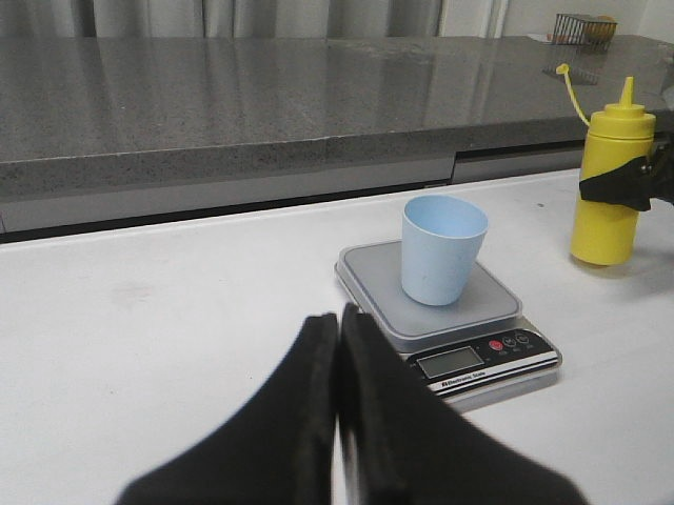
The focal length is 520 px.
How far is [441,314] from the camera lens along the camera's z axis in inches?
18.45

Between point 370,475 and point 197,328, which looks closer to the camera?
point 370,475

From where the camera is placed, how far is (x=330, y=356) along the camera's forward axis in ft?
0.33

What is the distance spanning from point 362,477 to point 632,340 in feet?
1.71

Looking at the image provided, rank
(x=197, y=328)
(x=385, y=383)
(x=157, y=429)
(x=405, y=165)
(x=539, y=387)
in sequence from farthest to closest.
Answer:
1. (x=405, y=165)
2. (x=197, y=328)
3. (x=539, y=387)
4. (x=157, y=429)
5. (x=385, y=383)

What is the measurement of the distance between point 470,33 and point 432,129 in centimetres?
76.7

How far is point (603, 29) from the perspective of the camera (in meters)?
1.36

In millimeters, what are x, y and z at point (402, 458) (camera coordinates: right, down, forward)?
(8, 29, 65)

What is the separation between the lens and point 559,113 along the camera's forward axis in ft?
2.67

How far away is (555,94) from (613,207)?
1.396 ft

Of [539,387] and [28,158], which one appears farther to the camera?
[28,158]

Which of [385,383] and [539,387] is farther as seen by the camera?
[539,387]

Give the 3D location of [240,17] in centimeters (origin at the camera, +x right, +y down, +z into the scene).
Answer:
(-21.0, -45.8, 112.2)

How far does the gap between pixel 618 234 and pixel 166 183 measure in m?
0.51

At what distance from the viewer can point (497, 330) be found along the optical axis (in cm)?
47.7

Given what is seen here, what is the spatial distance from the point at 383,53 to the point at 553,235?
60.9 centimetres

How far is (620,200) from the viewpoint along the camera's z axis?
53.6cm

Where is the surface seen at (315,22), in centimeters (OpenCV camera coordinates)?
(-5.3, -48.2, 120.9)

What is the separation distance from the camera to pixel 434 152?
728mm

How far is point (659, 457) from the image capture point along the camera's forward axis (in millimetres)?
393

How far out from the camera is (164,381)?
0.42 metres

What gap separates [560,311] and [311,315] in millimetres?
259

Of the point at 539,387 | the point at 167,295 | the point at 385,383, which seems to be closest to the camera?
the point at 385,383
